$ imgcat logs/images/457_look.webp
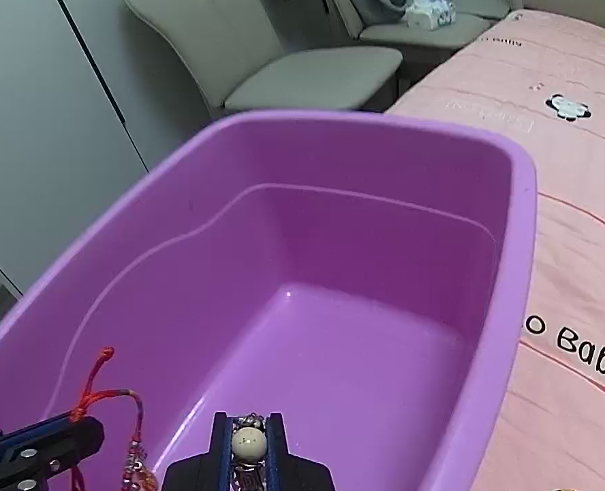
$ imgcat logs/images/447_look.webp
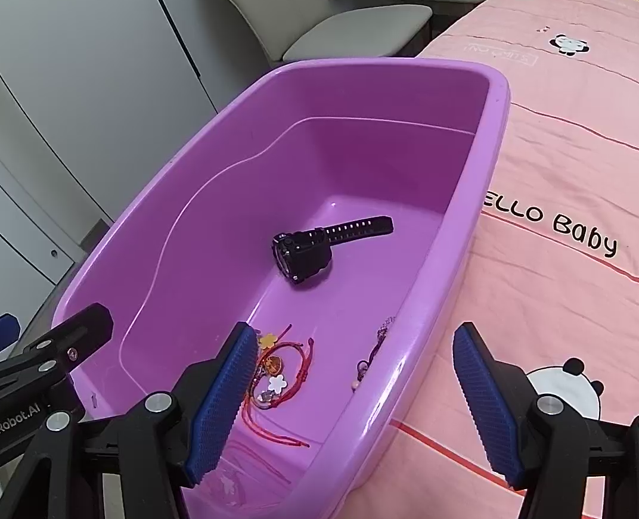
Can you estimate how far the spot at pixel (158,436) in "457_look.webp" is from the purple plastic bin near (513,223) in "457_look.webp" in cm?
30.9
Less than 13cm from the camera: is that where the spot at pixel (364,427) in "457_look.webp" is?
No
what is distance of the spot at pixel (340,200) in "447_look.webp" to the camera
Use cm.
46.3
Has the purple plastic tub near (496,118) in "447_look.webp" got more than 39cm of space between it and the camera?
No
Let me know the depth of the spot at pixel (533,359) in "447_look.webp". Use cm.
28.0
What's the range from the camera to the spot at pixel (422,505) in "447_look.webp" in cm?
24.1
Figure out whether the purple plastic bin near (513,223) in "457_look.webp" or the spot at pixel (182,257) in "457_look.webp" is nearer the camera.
purple plastic bin near (513,223) in "457_look.webp"
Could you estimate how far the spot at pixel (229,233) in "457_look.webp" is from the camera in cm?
36.0
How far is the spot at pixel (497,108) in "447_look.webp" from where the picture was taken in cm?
21.2
